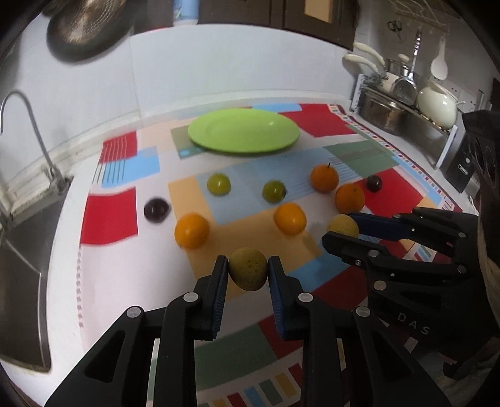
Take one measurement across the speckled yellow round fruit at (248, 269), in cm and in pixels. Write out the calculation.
Real span ≈ 2.6 cm
Edge pixels: (248, 247), (248, 291)
Apparent span = 291 − 247 = 44 px
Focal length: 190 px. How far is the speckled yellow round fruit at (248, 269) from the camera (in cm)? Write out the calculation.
Distance from the camera = focal length × real span ÷ apparent span = 190 × 2.6 ÷ 44 = 11.2 cm
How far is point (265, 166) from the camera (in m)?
0.287
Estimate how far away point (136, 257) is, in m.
0.174
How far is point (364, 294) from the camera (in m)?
0.154
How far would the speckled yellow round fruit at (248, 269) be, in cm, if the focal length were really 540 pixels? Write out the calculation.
Distance from the camera = focal length × real span ÷ apparent span = 540 × 2.6 ÷ 44 = 31.9 cm
